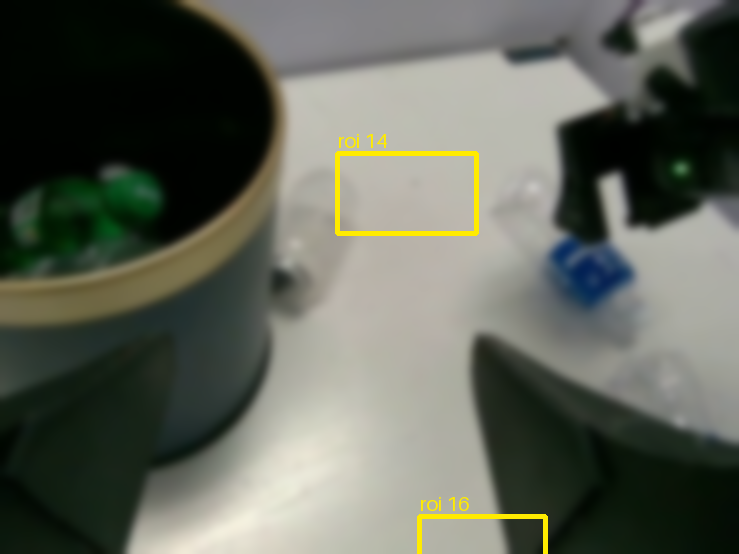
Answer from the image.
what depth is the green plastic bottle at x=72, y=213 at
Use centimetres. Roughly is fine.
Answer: 32
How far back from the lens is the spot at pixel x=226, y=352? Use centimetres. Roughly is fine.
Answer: 33
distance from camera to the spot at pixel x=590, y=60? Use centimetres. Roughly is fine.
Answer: 90
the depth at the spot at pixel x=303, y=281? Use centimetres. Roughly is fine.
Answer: 48
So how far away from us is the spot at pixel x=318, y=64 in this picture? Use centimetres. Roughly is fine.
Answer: 72
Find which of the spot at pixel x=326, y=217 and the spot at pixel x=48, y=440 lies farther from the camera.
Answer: spot at pixel x=326, y=217
